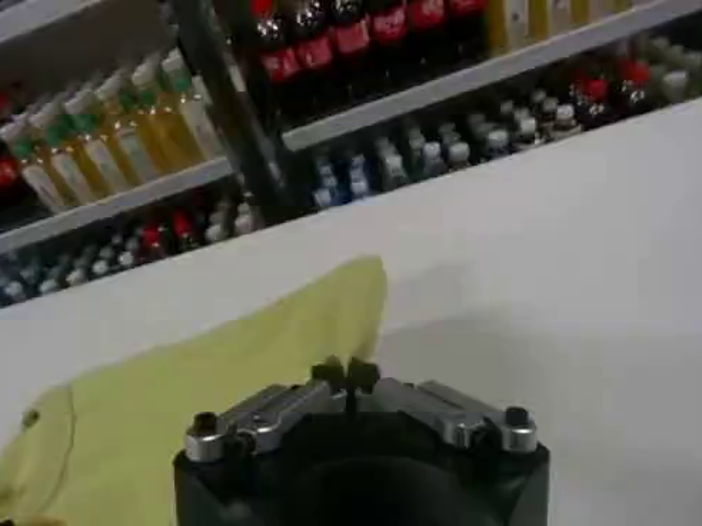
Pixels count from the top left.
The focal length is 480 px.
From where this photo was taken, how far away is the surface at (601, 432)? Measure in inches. 8.3 in.
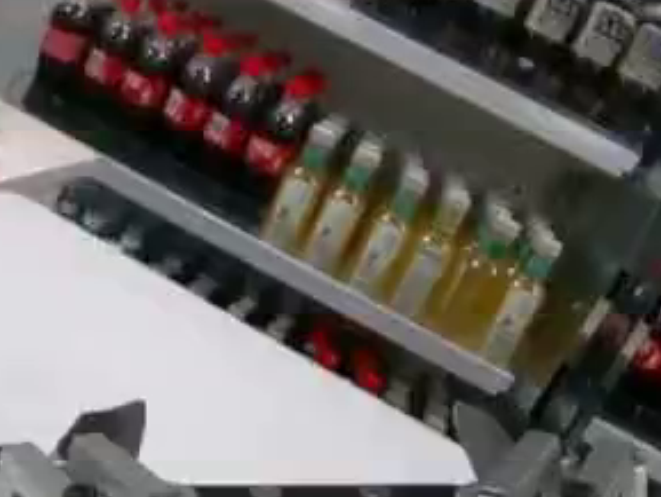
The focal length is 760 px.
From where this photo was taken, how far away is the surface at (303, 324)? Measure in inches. 50.2 in.
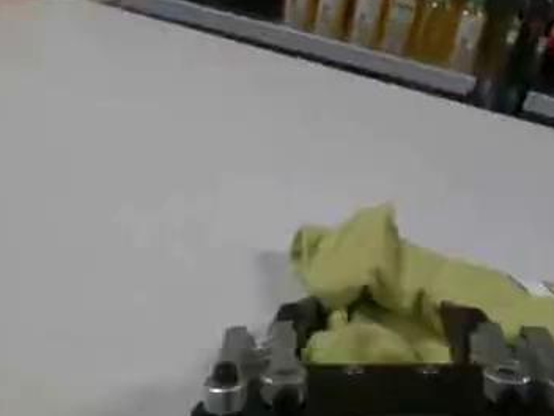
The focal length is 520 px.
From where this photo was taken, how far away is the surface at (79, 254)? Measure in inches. 9.5 in.
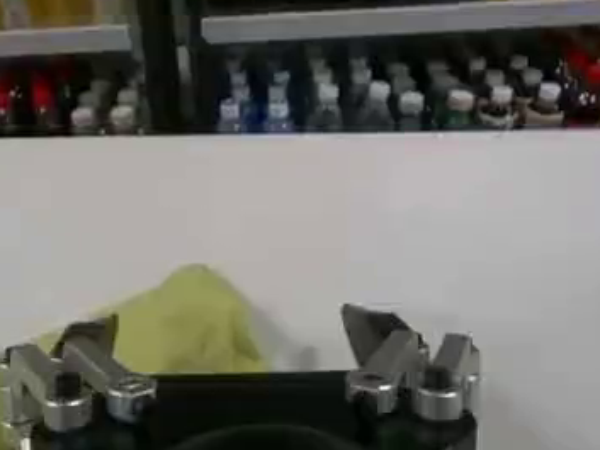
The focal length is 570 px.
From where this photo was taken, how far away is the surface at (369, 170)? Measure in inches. 13.8 in.
